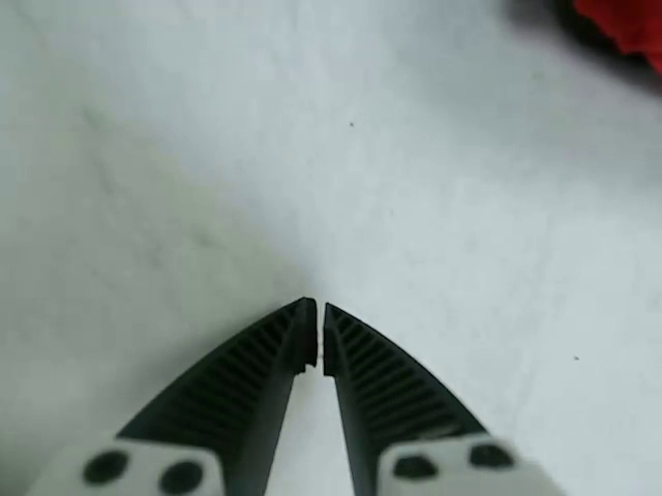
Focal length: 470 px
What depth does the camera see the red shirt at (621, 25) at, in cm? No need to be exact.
Estimated at 11 centimetres.
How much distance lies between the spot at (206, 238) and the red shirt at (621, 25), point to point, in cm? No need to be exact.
approx 12 centimetres
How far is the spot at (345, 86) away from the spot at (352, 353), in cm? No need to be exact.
I'd say 7 centimetres.
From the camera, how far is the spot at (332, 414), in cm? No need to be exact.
13 centimetres, roughly.
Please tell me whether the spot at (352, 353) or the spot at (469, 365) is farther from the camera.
I think the spot at (469, 365).
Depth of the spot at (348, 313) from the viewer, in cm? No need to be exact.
12 centimetres from the camera.
